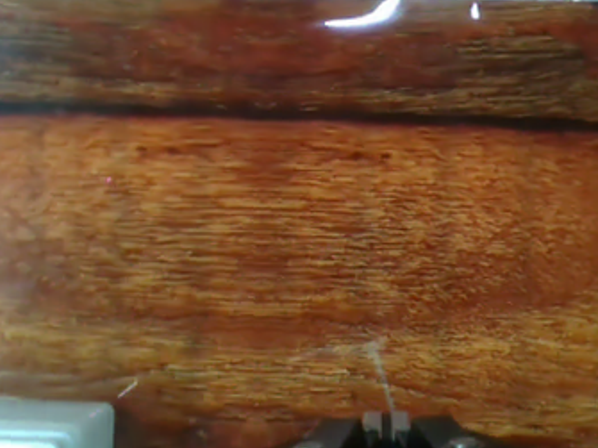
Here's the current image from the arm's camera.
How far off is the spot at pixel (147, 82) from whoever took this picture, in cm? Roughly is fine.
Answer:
41 centimeters
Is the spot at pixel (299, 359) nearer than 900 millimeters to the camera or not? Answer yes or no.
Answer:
yes
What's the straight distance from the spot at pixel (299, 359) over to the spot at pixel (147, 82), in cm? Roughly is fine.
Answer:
16 centimeters
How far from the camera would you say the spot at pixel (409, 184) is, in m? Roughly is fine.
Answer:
0.39 meters
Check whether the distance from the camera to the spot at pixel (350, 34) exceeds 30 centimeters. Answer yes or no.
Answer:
yes
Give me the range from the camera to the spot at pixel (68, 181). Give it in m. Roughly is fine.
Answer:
0.41 meters
